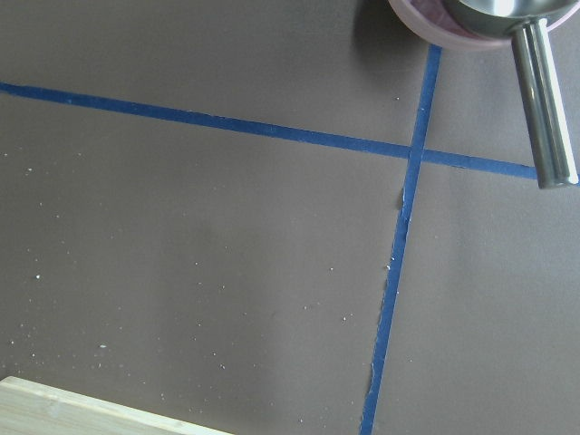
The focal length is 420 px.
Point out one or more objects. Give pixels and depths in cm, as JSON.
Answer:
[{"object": "metal scoop", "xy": [543, 100], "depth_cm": 23.3}]

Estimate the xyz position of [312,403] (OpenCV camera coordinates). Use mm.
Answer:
(18, 158, 354)

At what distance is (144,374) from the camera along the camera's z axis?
357 mm

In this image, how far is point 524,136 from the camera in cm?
33.8

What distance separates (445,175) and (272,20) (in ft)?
0.618

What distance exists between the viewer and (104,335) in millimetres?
356

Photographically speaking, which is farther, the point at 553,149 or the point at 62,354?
the point at 62,354

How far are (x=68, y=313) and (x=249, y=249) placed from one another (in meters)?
0.164

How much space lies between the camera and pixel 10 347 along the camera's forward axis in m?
0.359

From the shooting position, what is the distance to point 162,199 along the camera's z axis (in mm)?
349

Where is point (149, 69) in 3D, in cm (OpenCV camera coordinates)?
(-11.6, -12.0, 34.3)

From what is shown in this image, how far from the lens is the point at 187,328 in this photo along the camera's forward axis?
354 mm

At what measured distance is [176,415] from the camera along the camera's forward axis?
1.173ft

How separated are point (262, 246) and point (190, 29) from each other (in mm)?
186

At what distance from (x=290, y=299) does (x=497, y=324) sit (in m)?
0.173

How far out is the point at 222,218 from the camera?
34.8 centimetres

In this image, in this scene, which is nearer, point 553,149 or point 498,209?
point 553,149
